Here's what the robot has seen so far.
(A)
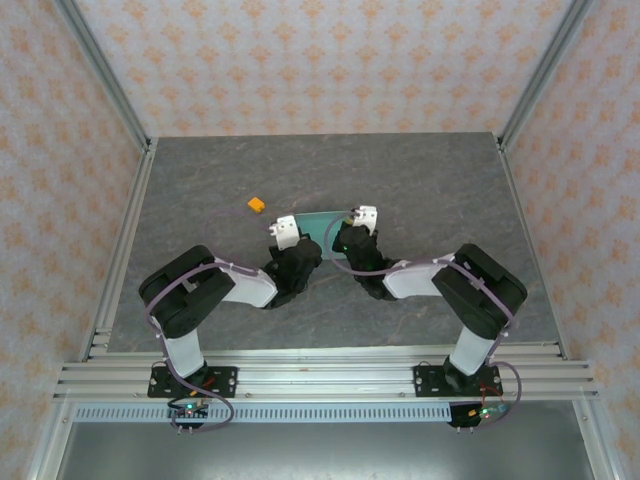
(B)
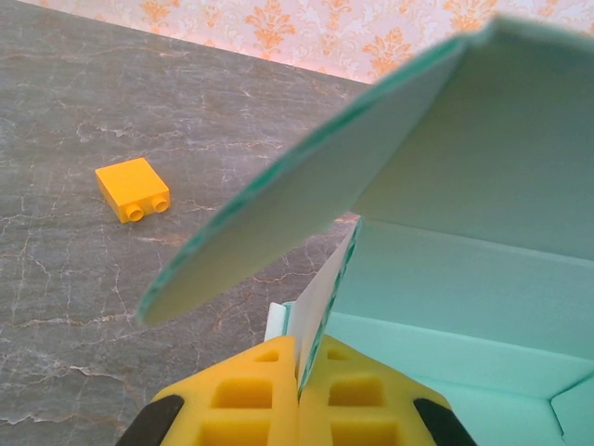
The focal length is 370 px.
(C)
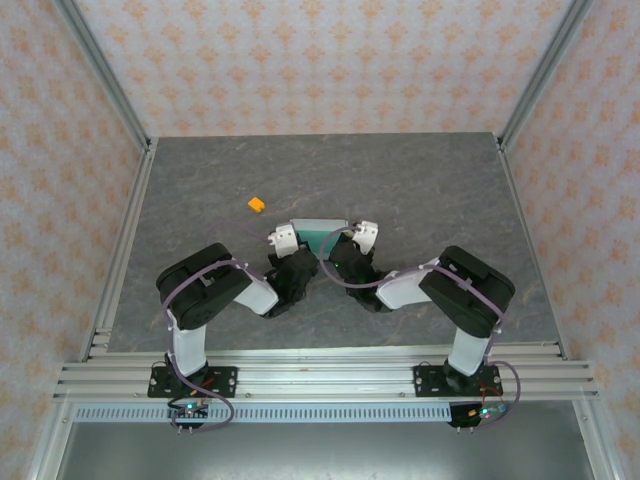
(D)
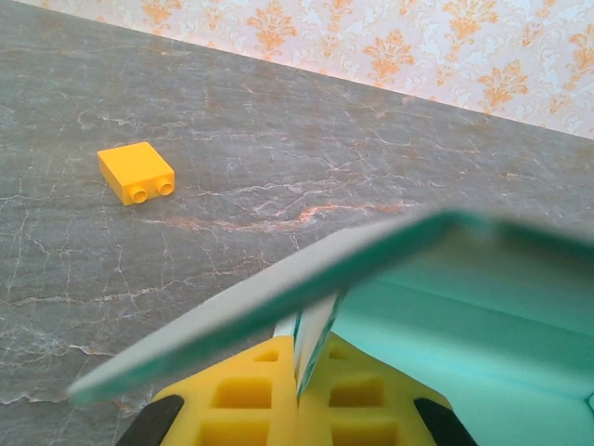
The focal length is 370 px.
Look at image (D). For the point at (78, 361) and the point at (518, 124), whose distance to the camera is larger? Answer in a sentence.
The point at (518, 124) is further away.
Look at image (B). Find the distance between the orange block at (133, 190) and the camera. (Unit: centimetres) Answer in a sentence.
I'd estimate 22.2 cm.
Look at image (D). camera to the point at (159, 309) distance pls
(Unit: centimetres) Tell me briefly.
About 16.6 cm from the camera.
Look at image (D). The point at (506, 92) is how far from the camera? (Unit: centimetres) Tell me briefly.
Depth: 44.1 cm.
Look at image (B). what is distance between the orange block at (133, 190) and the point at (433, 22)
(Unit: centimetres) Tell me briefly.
Close to 37.1 cm.
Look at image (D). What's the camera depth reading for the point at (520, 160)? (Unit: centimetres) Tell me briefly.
About 36.6 cm from the camera.
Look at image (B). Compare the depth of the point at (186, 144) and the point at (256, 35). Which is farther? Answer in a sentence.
That would be the point at (256, 35).
